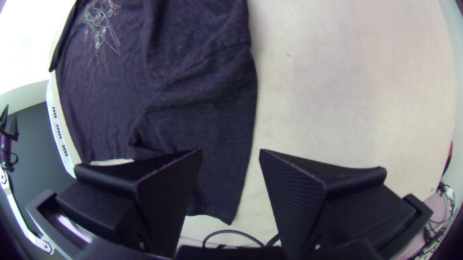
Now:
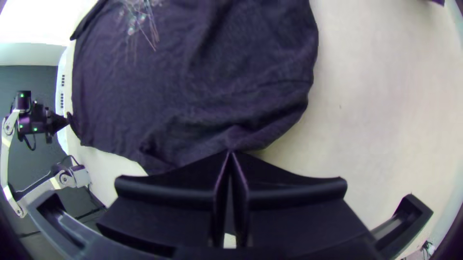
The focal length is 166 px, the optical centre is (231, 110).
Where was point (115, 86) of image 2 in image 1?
[97, 97]
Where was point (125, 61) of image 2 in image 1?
[99, 73]
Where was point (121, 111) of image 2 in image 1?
[108, 118]
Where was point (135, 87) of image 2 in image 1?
[113, 92]
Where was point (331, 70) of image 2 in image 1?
[269, 22]
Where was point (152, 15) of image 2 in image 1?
[110, 25]
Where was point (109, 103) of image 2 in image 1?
[97, 114]
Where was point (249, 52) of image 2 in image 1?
[190, 30]
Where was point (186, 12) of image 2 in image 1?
[136, 13]
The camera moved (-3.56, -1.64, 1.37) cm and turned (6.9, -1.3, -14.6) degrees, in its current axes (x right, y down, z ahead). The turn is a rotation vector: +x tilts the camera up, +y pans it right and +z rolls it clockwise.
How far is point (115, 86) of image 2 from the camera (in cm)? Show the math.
Match in image 1: (97, 97)
Lens distortion: too large to triangulate
Depth by eye ≈ 24.0 cm
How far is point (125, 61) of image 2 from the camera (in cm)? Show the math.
Match in image 1: (99, 73)
Lens distortion: too large to triangulate
Depth by eye ≈ 22.7 cm
